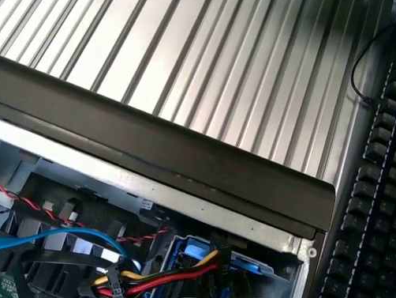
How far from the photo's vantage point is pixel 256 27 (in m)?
0.413

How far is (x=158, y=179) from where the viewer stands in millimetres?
166

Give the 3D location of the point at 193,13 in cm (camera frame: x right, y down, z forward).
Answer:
(-0.7, -17.7, 41.2)

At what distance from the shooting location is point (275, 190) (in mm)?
168

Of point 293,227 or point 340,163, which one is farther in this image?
point 340,163

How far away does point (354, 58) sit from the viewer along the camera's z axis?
409mm

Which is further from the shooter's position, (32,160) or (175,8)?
(175,8)

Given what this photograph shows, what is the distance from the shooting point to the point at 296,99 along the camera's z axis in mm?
385

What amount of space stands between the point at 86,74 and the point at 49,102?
213 millimetres

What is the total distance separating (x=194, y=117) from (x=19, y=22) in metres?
0.249

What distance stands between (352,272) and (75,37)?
0.408m

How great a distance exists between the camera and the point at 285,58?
1.317 ft

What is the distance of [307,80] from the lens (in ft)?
1.292

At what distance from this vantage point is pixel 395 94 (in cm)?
35.8

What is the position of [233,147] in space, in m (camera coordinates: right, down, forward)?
(0.020, -0.001, 0.182)

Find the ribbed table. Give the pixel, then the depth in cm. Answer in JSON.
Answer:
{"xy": [220, 41], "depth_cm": 40.2}

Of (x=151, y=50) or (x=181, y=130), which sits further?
(x=151, y=50)

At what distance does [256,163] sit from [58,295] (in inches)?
6.52
